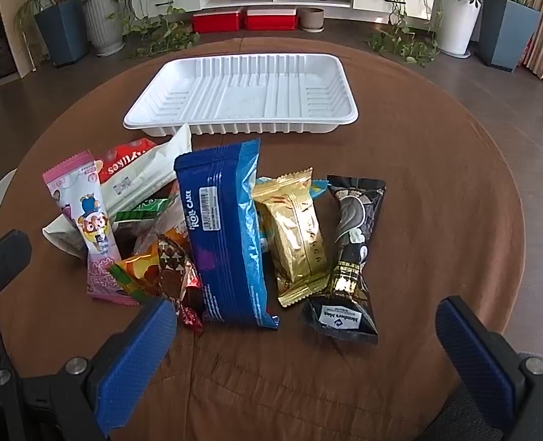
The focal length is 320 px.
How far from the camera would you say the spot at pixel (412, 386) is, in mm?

189 mm

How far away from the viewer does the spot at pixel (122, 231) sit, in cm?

25.2 cm

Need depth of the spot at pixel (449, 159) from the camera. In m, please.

0.313 m

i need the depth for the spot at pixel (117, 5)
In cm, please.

177.3 cm

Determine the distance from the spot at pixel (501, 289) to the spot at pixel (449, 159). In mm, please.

163 mm

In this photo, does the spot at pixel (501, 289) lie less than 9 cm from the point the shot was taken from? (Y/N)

N

